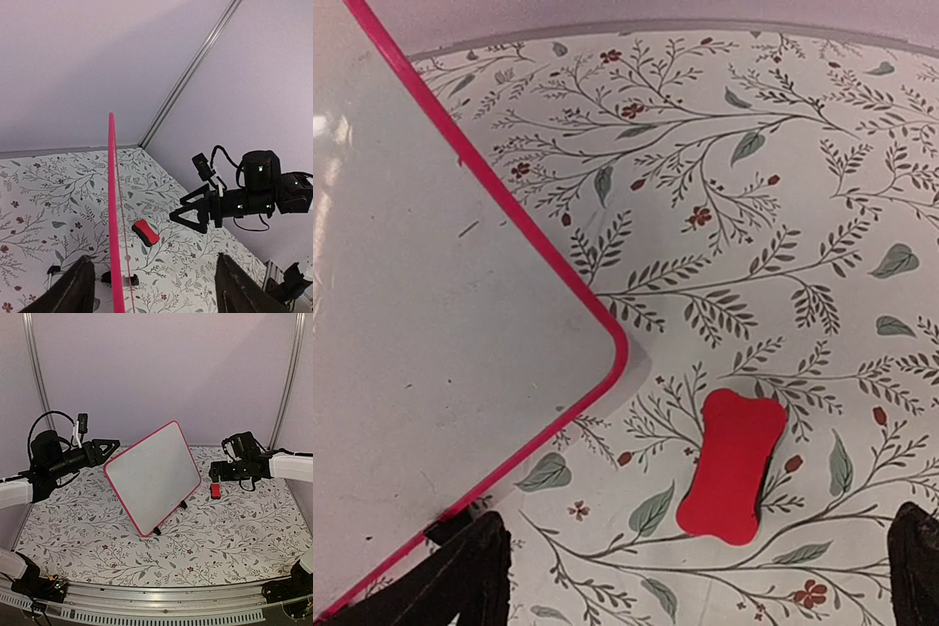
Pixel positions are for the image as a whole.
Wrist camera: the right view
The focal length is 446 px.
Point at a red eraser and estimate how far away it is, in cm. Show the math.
Position in the image: (731, 463)
Endpoints: (699, 459), (766, 476)
Apparent span = √((766 − 699)² + (476 − 459)²) = 69 px
Real span ≈ 3.1 cm
Depth = focal length × real span ÷ apparent span = 446 × 3.1 ÷ 69 = 20.0 cm
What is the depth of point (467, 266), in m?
0.149
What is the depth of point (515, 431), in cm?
19.4
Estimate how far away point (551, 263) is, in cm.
16.8
